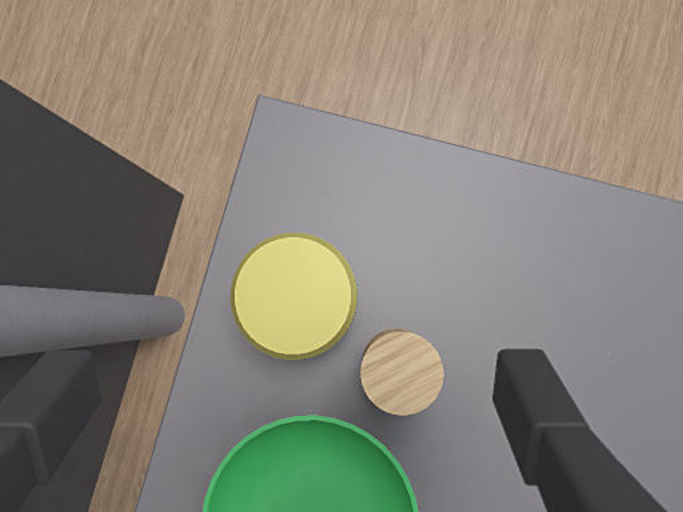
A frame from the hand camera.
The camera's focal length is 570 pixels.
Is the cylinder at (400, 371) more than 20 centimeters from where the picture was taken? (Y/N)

Y

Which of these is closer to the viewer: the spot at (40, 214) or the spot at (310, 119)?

spot at (310, 119)

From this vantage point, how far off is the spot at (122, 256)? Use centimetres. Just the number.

108.5

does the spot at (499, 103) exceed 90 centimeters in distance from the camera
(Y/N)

Y

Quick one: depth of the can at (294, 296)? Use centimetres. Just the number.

37.2

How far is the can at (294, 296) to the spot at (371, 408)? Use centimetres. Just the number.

9.9

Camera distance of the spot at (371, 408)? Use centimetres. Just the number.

39.7

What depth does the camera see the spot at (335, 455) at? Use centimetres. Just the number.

39.0

